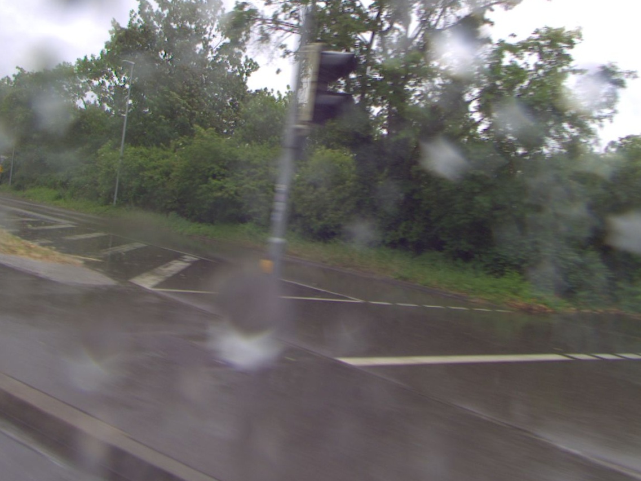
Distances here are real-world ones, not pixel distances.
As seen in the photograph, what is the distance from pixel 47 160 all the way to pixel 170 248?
28.2 meters

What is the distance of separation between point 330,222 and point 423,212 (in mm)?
3207

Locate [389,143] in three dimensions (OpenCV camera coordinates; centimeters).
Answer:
(248, -341, 2028)

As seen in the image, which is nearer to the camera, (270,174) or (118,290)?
(118,290)

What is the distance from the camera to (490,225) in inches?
648

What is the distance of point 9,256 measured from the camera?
33.5 ft

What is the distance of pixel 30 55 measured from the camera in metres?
14.1

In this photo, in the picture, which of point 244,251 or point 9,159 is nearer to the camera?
point 244,251

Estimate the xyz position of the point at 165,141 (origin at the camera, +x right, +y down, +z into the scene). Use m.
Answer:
(-9.97, -6.12, 34.96)

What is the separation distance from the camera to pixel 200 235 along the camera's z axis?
77.2 ft

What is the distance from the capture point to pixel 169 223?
25.6 m

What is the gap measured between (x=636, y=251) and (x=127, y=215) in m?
22.7

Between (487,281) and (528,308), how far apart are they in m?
1.38

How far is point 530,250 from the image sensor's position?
15868mm

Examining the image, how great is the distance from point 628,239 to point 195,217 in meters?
17.6

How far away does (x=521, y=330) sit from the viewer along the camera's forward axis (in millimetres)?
14461

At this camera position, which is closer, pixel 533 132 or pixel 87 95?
pixel 533 132

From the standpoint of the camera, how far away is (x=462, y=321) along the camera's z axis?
49.9 feet

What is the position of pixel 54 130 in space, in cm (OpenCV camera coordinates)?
(-2525, -1004, 5112)

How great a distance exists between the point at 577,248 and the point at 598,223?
3.18 ft

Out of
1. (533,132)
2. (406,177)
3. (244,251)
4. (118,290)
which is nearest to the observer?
(118,290)

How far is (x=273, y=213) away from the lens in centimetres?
2289

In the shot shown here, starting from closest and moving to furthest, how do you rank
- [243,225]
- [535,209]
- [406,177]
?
[535,209] < [406,177] < [243,225]
